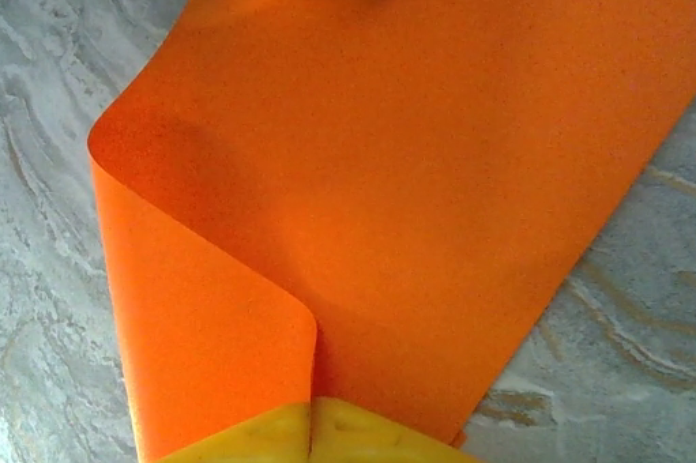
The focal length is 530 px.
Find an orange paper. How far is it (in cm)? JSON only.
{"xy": [403, 161], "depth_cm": 9.5}
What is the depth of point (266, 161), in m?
0.108
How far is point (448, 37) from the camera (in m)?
0.092
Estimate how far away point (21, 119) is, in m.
0.152
